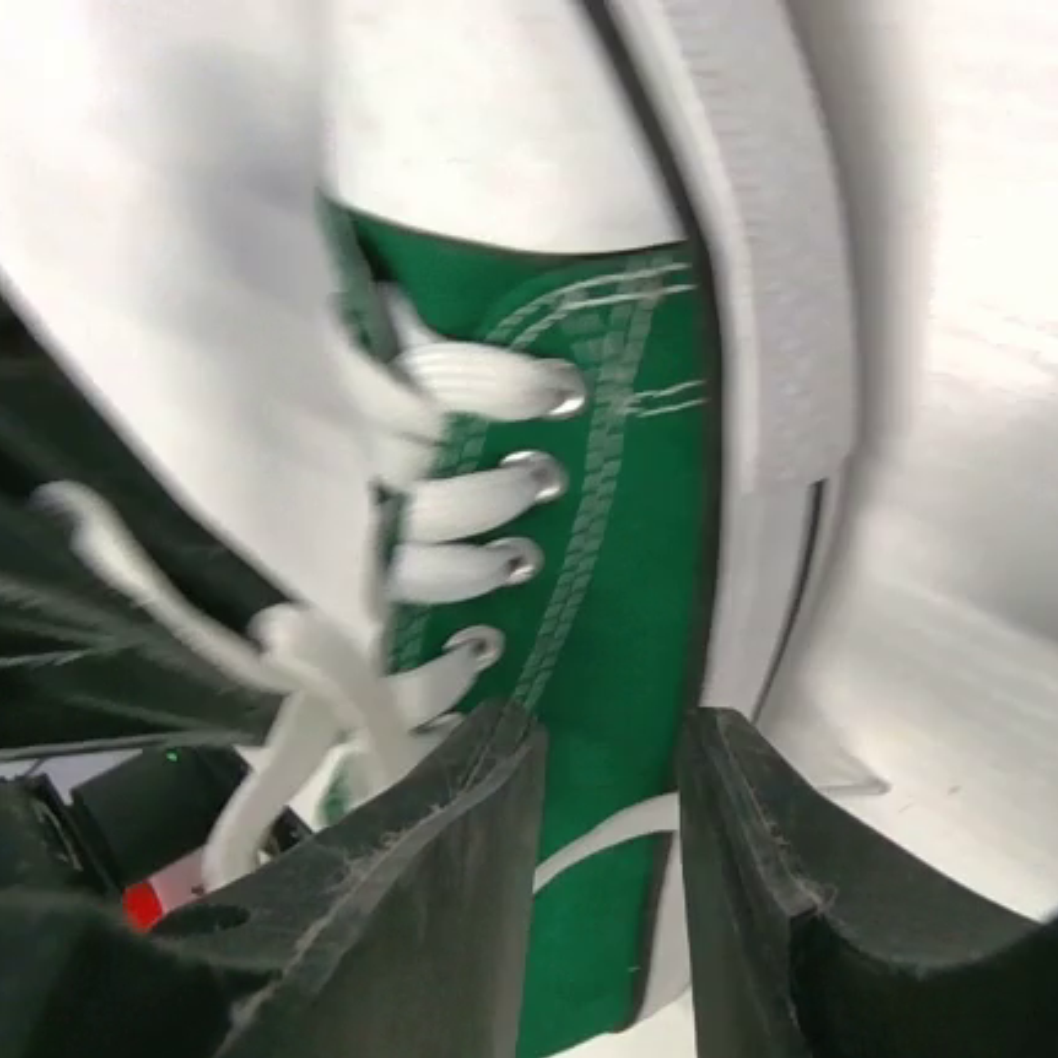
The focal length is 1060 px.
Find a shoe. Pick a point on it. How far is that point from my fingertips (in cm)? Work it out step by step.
Where the fingertips would meet: at (607, 715), depth ≈ 14.9 cm
Shoe: at (600, 354), depth ≈ 15.2 cm
Ahead = object depth - fingertip depth = 15.2 - 14.9 = 0.3 cm
Right of the fingertips ≈ -0.1 cm
Down from the fingertips ≈ -5.1 cm
Total distance = sqrt(ahead^2 + right^2 + down^2) = sqrt(0.3^2 + (-0.1)^2 + (-5.1)^2) = 5.1 cm
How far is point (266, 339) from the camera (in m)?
0.32
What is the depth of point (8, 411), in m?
0.17
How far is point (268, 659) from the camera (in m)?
0.18
